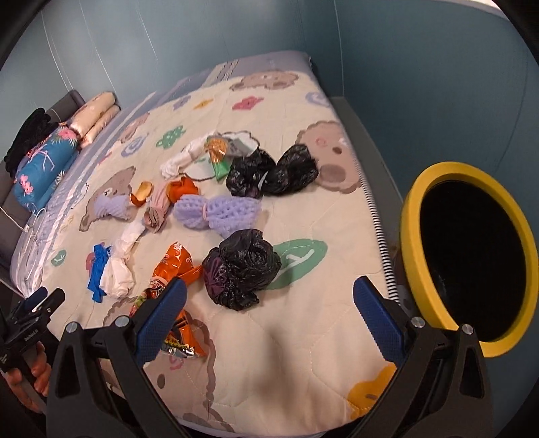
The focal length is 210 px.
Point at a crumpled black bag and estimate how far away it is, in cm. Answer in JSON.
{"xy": [241, 270], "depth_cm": 17.5}
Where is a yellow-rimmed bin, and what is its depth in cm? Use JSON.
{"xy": [424, 188], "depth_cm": 20.4}
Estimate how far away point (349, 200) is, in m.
0.250
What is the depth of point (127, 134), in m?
0.648
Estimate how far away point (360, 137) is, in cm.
112.5
